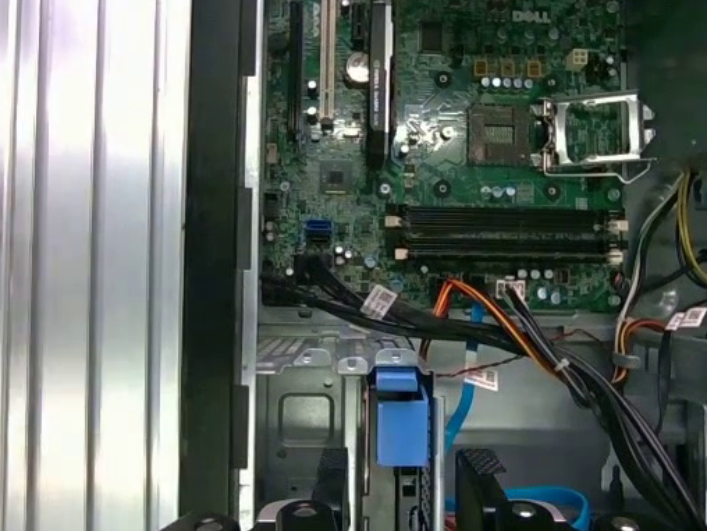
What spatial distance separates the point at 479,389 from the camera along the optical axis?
0.386 metres

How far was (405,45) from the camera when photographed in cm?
37.5

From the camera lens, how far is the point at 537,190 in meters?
0.372

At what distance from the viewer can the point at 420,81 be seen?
374mm

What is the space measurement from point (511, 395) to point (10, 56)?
16.73 inches

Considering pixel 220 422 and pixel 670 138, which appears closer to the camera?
pixel 220 422

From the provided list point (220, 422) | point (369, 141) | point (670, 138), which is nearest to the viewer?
point (220, 422)

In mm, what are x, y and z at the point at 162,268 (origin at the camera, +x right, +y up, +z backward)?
(-132, -2, -384)

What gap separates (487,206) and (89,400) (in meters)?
0.301

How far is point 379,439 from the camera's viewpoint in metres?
0.223

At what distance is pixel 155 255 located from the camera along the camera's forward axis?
15.13 inches

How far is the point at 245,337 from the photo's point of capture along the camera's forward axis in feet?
0.707

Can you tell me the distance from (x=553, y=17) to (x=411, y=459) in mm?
316

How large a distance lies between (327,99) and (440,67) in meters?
0.083

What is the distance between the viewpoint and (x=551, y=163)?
370mm

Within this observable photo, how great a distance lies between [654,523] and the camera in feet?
0.357

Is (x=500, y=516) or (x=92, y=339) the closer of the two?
(x=500, y=516)

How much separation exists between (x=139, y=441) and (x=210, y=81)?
0.269 meters

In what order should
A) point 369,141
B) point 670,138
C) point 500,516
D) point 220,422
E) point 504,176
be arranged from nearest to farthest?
1. point 500,516
2. point 220,422
3. point 369,141
4. point 670,138
5. point 504,176

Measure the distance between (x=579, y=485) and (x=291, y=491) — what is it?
0.201 m

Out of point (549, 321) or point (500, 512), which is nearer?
point (500, 512)

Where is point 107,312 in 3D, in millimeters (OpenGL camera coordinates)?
(-168, -32, -383)

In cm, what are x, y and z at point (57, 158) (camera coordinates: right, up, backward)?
(-20.6, 7.5, -38.7)
